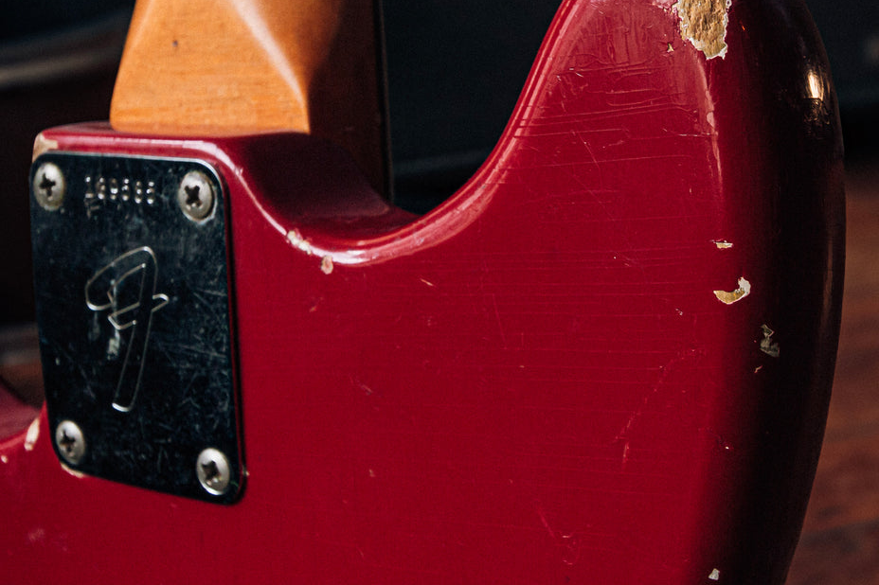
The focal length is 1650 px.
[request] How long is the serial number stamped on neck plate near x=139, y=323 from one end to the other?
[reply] 66 mm.
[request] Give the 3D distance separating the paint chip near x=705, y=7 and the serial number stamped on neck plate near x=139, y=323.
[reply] 128 mm.
